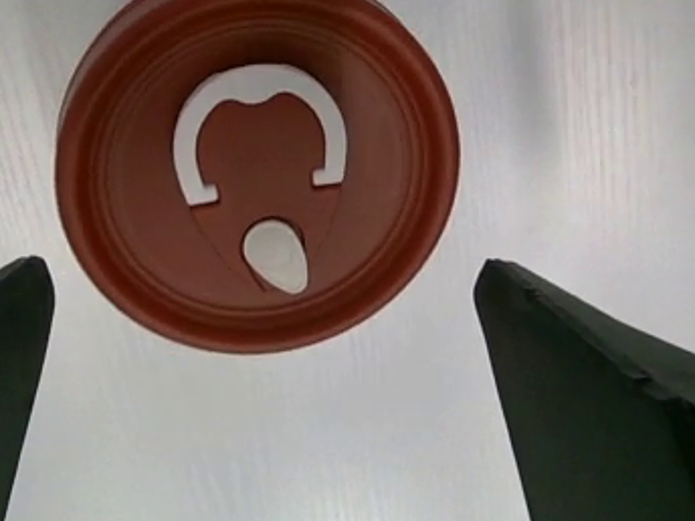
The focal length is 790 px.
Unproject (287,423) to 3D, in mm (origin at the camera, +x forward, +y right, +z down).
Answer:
(331, -25, 66)

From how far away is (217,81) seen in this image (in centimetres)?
19.9

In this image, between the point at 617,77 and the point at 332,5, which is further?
the point at 617,77

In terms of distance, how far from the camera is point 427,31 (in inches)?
11.01

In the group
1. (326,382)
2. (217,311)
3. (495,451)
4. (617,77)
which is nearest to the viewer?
(217,311)

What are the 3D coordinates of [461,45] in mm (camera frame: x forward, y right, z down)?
(284, 41, -78)

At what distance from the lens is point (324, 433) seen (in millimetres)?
336

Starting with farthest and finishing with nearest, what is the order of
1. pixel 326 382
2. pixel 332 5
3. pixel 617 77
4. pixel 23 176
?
pixel 326 382 > pixel 617 77 > pixel 23 176 > pixel 332 5

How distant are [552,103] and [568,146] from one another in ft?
0.062

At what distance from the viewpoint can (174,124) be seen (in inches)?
7.99

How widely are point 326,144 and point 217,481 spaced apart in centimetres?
17.9

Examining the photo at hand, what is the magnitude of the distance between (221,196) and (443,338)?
0.479 ft

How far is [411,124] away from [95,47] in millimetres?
89

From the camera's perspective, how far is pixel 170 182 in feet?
0.689

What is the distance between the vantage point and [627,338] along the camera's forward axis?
0.109 metres

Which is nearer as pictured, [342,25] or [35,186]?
[342,25]

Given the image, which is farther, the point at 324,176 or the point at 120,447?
the point at 120,447

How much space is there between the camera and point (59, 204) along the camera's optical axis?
0.206 m

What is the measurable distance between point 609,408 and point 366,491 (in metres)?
0.266

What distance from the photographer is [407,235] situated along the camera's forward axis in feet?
0.780

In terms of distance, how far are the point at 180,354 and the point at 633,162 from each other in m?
0.193

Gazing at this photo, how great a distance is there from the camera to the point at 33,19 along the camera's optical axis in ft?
0.815

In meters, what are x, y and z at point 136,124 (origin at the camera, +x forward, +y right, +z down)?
(0.200, -0.055, -0.036)
